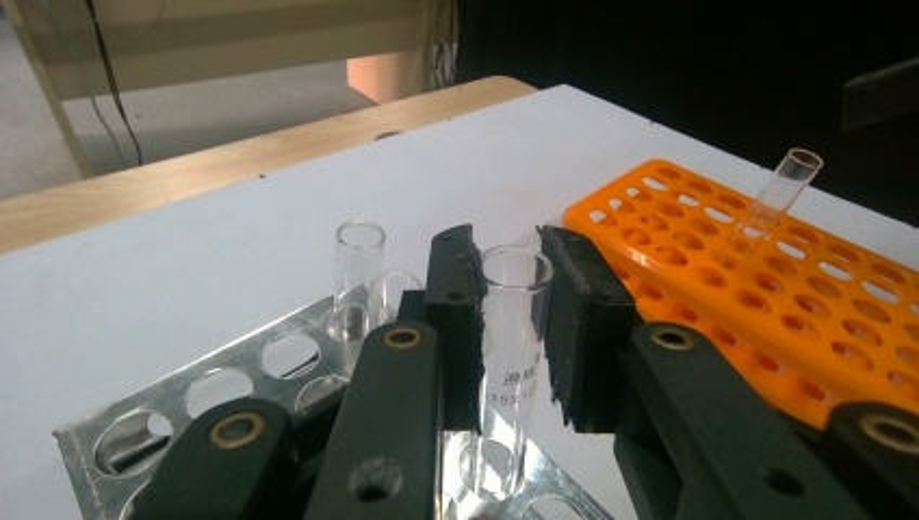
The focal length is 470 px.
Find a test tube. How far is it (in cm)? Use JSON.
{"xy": [803, 163], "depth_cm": 20.9}
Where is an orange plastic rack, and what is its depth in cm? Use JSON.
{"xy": [805, 308], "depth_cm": 24.2}
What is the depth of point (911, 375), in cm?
20.5
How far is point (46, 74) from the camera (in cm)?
112.8
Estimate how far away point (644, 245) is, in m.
0.26
